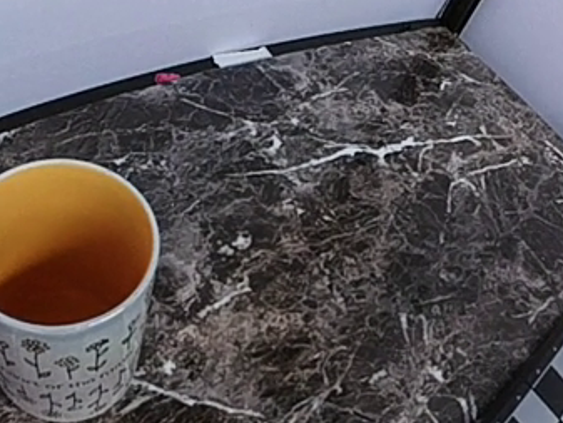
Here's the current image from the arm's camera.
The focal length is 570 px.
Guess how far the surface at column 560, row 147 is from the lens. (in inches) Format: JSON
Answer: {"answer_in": 24.6}
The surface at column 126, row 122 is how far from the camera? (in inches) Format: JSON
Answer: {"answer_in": 17.4}
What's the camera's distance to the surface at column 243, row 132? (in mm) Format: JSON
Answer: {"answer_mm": 470}
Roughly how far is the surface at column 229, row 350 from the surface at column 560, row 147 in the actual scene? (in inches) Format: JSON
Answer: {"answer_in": 19.1}
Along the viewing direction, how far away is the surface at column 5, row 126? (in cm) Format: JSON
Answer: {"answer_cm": 40.8}
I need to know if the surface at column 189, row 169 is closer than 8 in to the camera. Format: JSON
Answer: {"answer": false}
